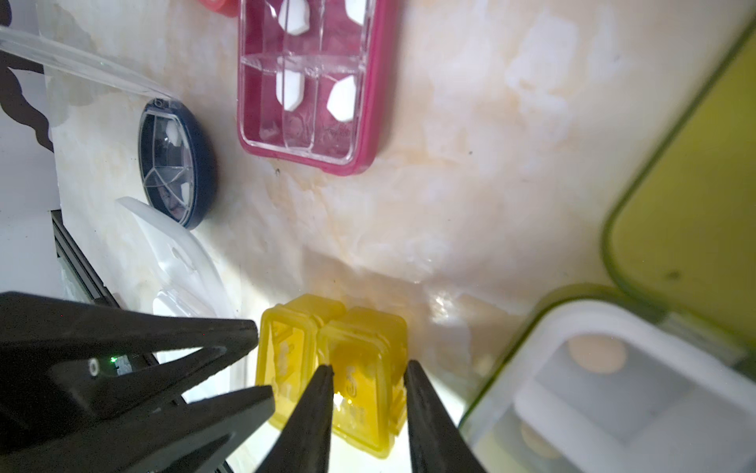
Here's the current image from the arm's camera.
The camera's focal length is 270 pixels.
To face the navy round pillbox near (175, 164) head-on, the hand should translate 0.12 meters left and 0.05 meters up.
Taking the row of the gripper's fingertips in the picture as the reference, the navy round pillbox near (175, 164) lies above it.
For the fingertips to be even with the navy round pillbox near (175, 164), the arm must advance 0.09 meters.
